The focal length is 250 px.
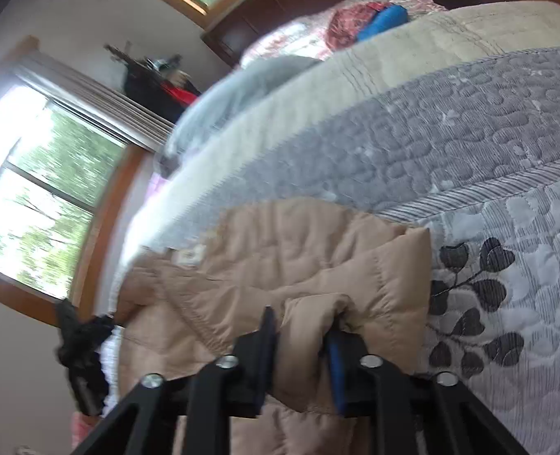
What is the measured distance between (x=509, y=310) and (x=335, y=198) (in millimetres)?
177

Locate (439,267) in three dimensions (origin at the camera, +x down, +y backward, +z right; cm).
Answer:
(2.5, -14.1, 10.5)

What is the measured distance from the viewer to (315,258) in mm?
190

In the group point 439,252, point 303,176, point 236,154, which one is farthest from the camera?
point 236,154

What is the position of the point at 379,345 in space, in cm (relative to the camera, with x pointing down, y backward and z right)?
(5.9, -10.9, 4.9)

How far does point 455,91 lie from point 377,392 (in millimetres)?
264

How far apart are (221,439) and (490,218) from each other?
18.5 centimetres

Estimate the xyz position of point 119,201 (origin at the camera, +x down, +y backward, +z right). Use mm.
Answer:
(-208, -1542, -1152)

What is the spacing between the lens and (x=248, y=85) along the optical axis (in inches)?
28.34

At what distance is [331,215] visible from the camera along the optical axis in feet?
0.642

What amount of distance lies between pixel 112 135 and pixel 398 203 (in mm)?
2263

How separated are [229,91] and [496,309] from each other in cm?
89.1

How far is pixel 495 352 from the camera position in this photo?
9.3cm

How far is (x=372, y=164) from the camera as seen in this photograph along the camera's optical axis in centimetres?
21.9

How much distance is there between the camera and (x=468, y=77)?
0.562 ft

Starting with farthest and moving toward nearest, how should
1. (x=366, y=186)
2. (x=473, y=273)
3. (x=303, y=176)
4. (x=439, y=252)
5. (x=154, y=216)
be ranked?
1. (x=154, y=216)
2. (x=303, y=176)
3. (x=366, y=186)
4. (x=439, y=252)
5. (x=473, y=273)

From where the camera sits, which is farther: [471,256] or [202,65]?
[202,65]

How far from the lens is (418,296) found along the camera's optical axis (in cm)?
11.5

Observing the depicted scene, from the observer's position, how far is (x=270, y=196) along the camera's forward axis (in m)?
0.305

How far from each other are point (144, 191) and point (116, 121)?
618 millimetres

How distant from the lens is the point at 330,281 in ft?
0.493

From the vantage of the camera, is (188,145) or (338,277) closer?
(338,277)

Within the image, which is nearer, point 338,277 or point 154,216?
point 338,277
